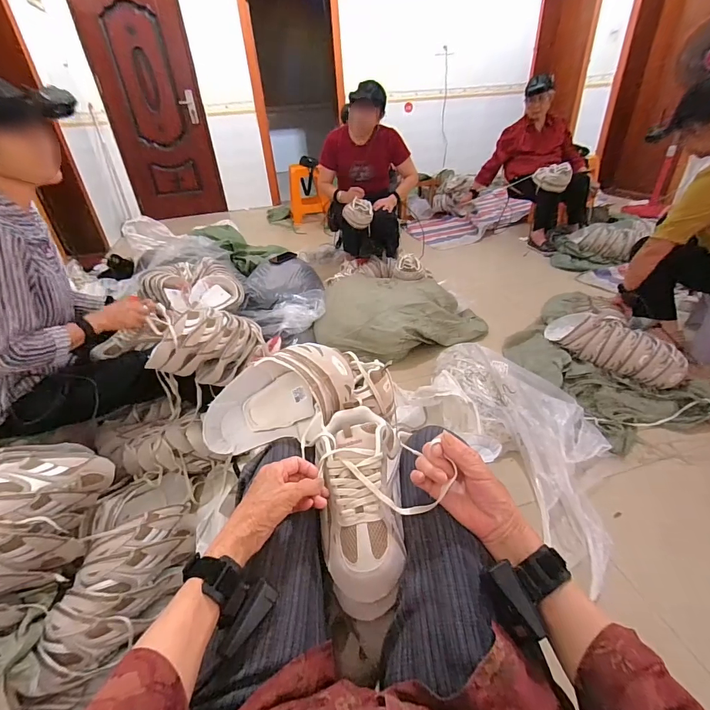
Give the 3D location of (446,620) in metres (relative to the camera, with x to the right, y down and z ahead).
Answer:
(0.092, 0.268, 0.382)

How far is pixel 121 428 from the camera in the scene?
1081 mm

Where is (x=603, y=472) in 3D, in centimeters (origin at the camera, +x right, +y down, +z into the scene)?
(68.7, 32.6, 104.8)

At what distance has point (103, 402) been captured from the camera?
1.03m

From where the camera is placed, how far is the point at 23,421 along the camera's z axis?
34.17 inches

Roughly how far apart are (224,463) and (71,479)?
0.36m

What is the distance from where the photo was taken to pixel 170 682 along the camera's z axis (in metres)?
0.28

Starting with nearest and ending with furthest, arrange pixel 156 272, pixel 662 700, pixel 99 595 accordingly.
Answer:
pixel 662 700, pixel 99 595, pixel 156 272

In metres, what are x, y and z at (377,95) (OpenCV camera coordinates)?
(0.102, -1.166, 1.703)

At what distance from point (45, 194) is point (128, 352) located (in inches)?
74.27

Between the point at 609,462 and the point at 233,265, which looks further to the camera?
the point at 233,265

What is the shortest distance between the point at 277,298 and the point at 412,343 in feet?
2.10

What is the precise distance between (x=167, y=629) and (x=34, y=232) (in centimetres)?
89.9

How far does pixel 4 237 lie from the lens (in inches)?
28.31

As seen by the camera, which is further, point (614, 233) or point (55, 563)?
point (614, 233)

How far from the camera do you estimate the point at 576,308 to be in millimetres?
1543

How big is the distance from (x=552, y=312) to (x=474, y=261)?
93.9cm

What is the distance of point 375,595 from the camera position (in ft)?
1.40

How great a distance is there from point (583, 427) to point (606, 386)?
0.854 feet

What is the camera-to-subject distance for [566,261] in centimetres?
208.8

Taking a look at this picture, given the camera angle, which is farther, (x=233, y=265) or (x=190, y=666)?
(x=233, y=265)

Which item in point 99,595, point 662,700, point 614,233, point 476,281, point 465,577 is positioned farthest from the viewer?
point 476,281

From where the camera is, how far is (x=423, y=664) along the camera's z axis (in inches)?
14.61
